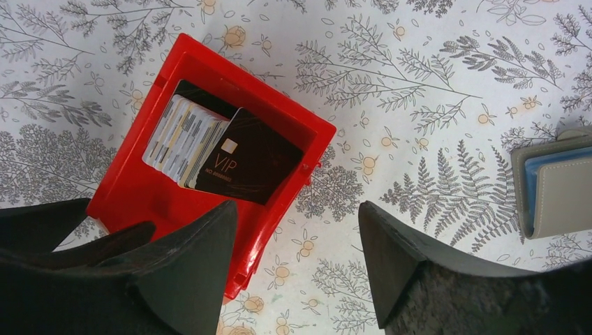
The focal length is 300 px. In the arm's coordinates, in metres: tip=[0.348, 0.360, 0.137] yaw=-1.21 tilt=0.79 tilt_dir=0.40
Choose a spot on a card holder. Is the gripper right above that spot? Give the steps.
Card holder: pixel (564, 181)
Going straight down, the gripper lands at: (301, 192)
Gap right in the image ≈ 0.212 m
Gap up in the image ≈ 0.001 m
Image right, in the arm's axes = (cos(yaw), sin(yaw)) = (cos(-1.21), sin(-1.21)) = (0.353, -0.936)
Image up, in the arm's axes = (-sin(yaw), cos(yaw)) = (0.936, 0.353)
Move = gap right * image right + gap up * image up = 0.212 * (0.353, -0.936) + 0.001 * (0.936, 0.353) = (0.076, -0.198) m
Goal = tip + move = (0.348, 0.360) + (0.076, -0.198) = (0.424, 0.162) m
Length of the move = sqrt(0.076^2 + (-0.198)^2) = 0.212 m
Lined up (within 0.02 m)? 0.212 >= 0.02, so no
